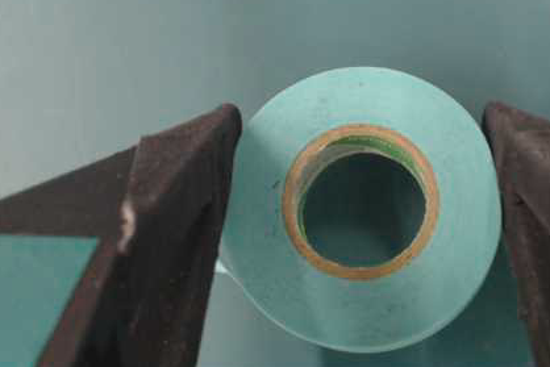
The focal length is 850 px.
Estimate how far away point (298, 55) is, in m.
0.19
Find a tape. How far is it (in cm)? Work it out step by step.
Pixel: (361, 305)
Edges: (340, 351), (390, 70)
Apparent span = √((390 - 340)² + (351 - 70)²) = 285 px
True span ≈ 5.3 cm
Depth = focal length · true span / apparent span = 850 · 5.3 / 285 = 15.8 cm
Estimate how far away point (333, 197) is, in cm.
18.2
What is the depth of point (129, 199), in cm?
10.2
